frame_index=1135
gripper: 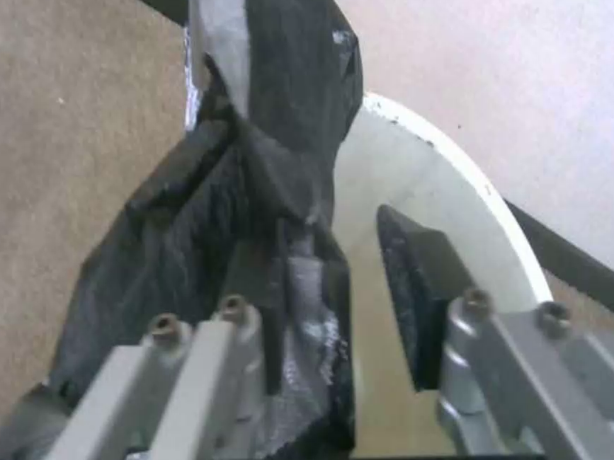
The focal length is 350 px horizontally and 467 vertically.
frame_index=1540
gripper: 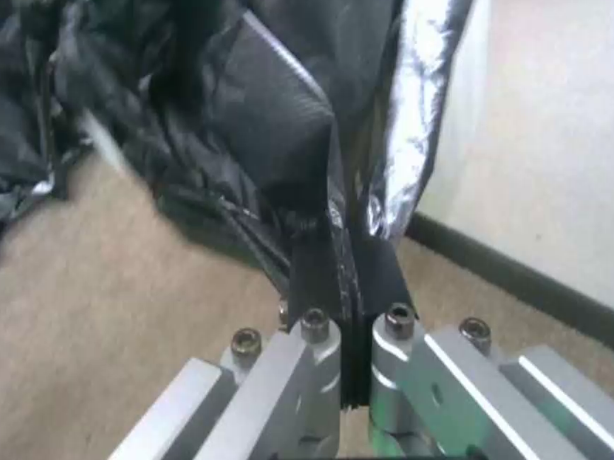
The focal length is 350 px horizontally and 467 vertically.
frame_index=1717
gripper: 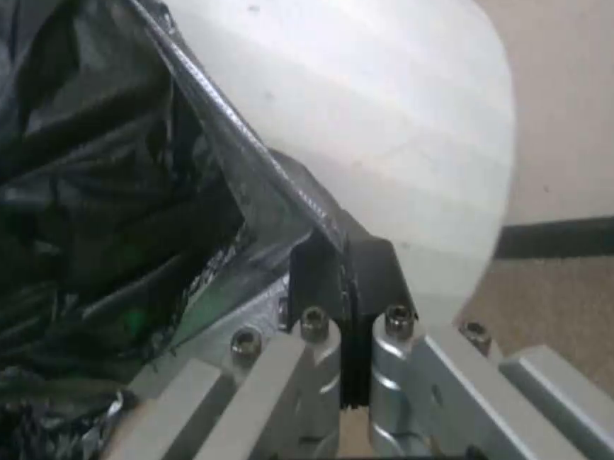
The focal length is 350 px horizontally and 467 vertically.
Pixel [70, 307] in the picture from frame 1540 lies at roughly 67.1 cm from the camera.
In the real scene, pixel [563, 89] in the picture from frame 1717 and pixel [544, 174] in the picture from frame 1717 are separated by 9.9 cm, point to point.
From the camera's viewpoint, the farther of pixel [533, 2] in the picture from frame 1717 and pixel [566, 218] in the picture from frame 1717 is pixel [566, 218] in the picture from frame 1717.
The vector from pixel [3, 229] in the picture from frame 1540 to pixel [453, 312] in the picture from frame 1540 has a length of 100.5 cm.
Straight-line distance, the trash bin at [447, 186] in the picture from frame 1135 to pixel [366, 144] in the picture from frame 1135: 5.9 cm.
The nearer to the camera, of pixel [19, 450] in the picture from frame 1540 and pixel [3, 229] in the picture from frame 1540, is pixel [19, 450] in the picture from frame 1540.
